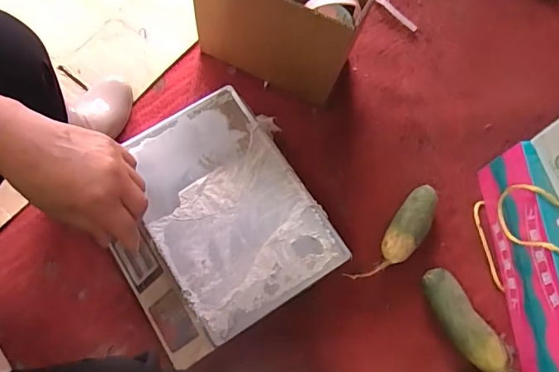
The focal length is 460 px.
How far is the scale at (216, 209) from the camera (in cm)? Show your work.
Edge pixels: (141, 132), (264, 317)
Real span ≈ 34.4 cm
Span in the image = sqrt((264 - 141)^2 + (317 - 132)^2) = 222 px
Distance from the camera = focal length * real span / span in the image = 460 * 34.4 / 222 = 71.3 cm
